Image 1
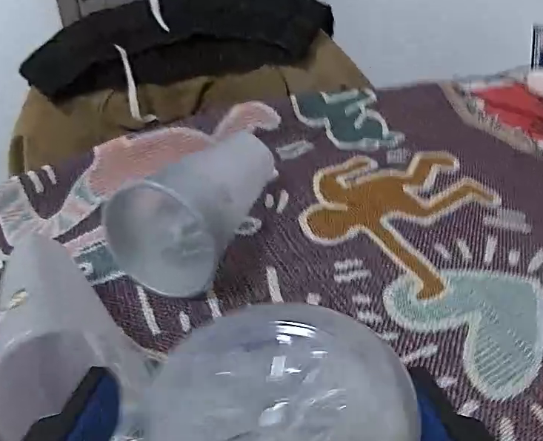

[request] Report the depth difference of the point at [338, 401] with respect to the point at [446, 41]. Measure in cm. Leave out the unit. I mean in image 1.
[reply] -94.4
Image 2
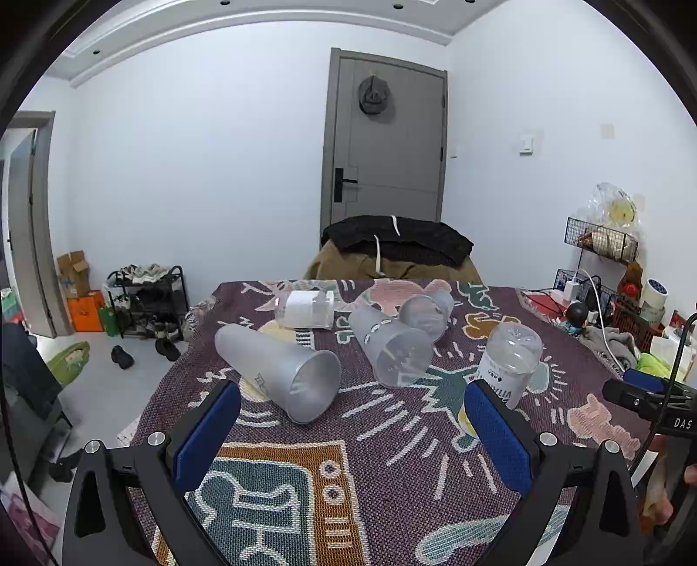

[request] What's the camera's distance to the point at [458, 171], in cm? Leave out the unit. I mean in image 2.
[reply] 153.7
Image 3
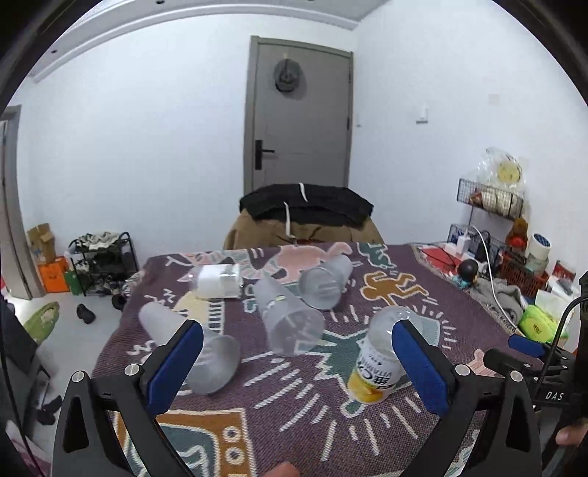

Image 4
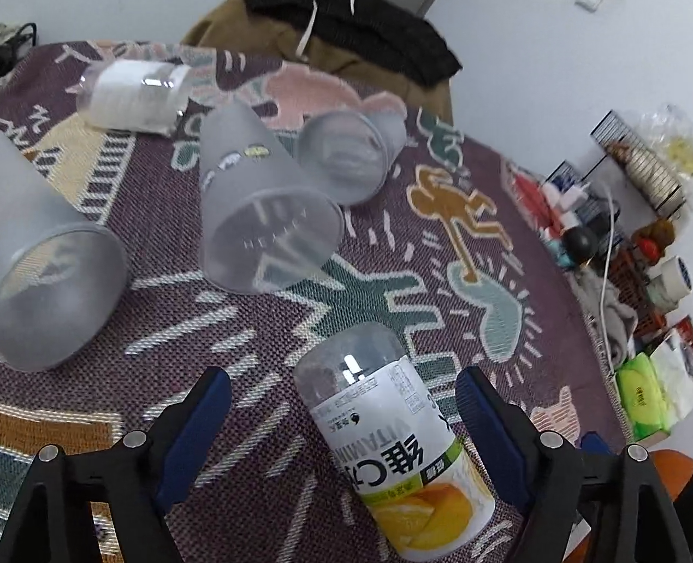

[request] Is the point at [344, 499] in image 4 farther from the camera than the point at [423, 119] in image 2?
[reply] no
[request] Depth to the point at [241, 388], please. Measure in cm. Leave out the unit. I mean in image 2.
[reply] 31.5
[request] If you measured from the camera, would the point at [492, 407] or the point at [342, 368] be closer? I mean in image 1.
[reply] point at [342, 368]
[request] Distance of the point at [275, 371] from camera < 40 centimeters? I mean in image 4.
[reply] yes
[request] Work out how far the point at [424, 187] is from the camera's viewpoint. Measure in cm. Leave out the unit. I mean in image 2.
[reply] 173.8
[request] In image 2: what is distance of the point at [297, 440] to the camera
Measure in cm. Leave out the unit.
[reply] 25.0
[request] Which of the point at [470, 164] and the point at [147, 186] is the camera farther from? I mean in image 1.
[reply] point at [470, 164]
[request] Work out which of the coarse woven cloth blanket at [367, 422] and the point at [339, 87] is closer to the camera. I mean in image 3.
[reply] coarse woven cloth blanket at [367, 422]
